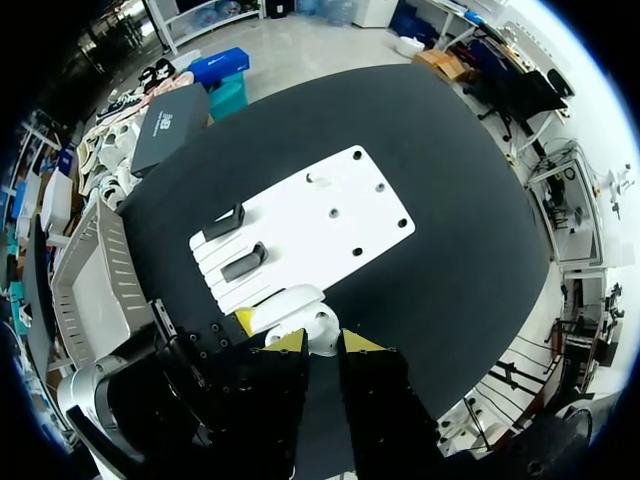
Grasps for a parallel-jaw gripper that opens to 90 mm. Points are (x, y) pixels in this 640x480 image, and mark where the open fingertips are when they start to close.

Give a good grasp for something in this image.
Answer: [[222, 213], [234, 239]]

